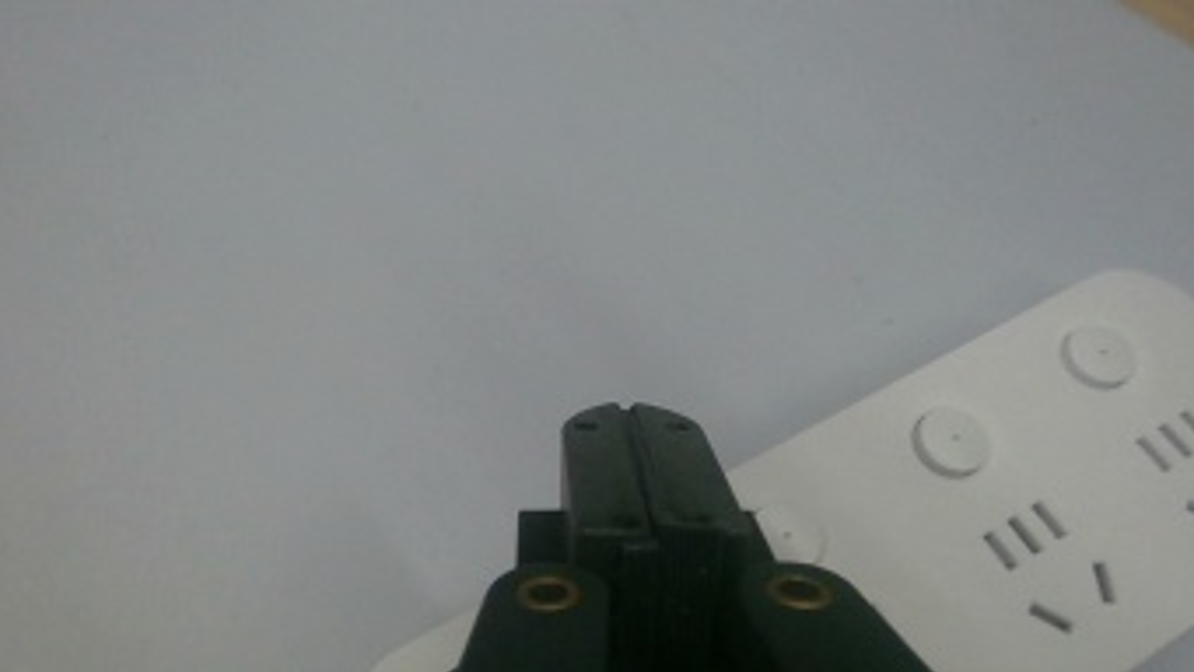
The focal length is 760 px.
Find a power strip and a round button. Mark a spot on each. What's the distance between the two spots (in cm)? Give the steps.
Power strip: at (1041, 495), depth ≈ 14.8 cm
Round button: at (954, 446), depth ≈ 15.0 cm
Gap across the image ≈ 1.9 cm
Depth gap = 15.0 − 14.8 = 0.2 cm
Distance = √(gap across the image² + depth gap²) = √(1.9² + 0.2²) = 1.9 cm
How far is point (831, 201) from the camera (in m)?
0.22
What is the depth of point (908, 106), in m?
0.23
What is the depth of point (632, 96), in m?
0.23
